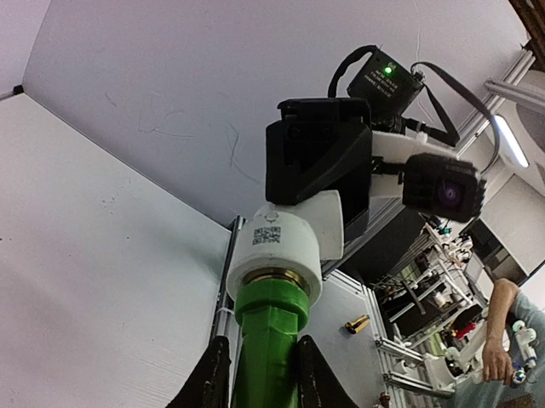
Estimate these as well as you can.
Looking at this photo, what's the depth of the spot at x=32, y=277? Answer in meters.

around 0.327 m

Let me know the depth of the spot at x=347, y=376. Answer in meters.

around 0.578 m

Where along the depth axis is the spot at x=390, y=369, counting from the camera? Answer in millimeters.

around 689 mm

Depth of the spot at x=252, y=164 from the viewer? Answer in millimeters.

around 696 mm

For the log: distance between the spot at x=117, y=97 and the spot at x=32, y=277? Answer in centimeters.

around 45.8 cm

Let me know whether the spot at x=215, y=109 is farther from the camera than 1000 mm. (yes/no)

no

